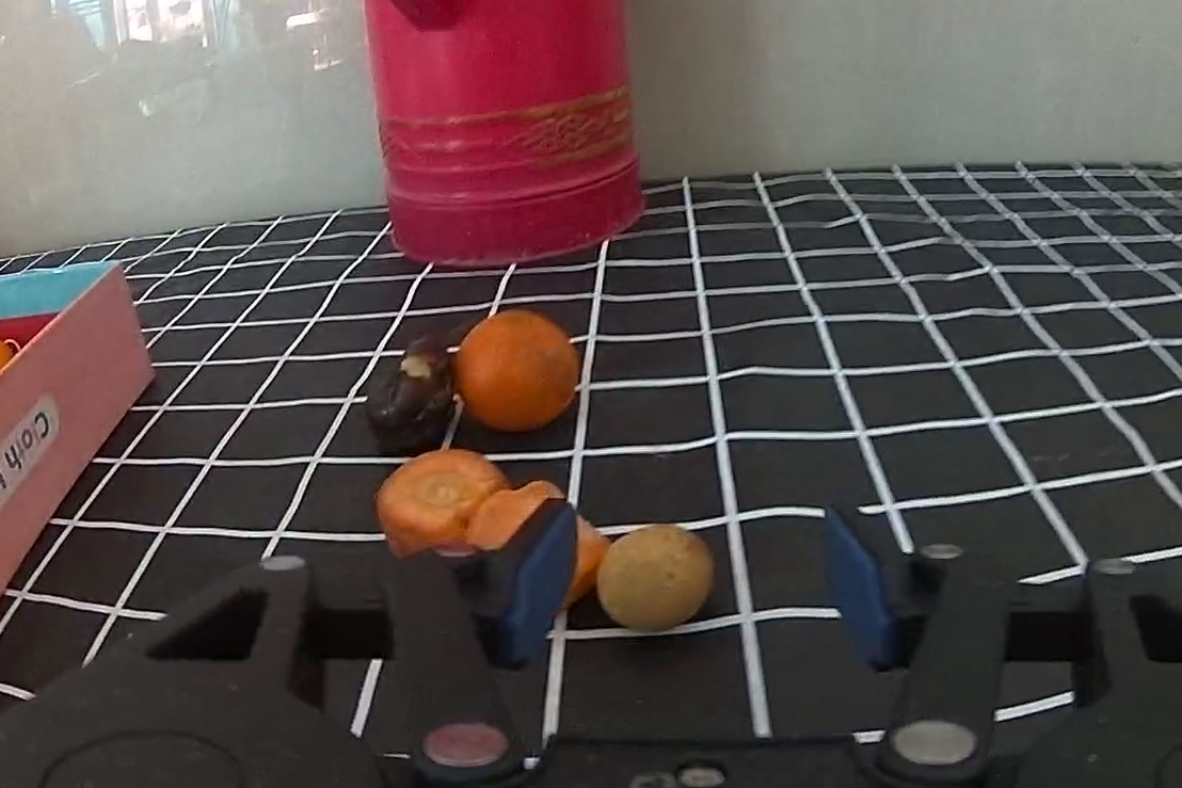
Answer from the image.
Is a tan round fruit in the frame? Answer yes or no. Yes.
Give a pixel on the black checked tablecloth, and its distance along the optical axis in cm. (1097, 374), 27.5 cm
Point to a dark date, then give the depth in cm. (414, 396), 24.3 cm
